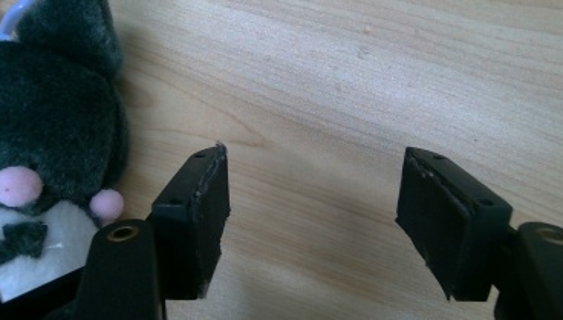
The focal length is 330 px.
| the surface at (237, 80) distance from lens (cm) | 13.2 |
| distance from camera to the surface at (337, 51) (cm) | 13.1 |
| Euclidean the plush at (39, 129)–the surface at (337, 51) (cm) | 10.3 |
